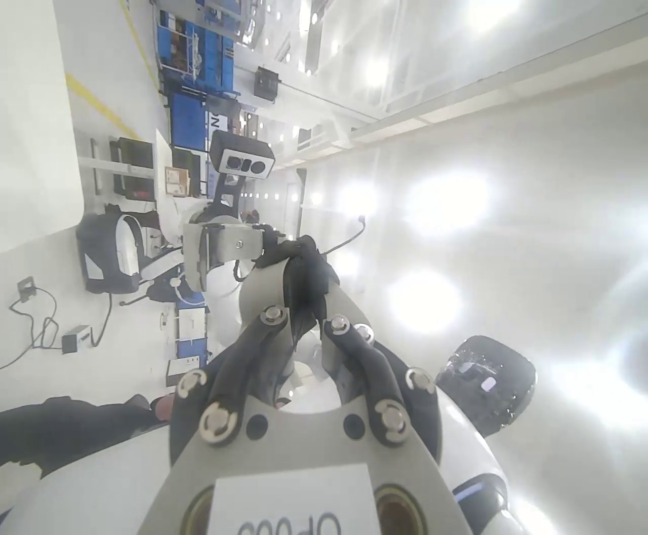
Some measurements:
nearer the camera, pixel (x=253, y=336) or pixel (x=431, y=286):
Pixel (x=253, y=336).
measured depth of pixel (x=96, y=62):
2.04 m.
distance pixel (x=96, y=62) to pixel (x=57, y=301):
2.15 m.
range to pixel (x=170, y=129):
4.82 m.
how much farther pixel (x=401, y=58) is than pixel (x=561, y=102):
1.26 m.
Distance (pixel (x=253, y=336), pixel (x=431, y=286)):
5.42 m.
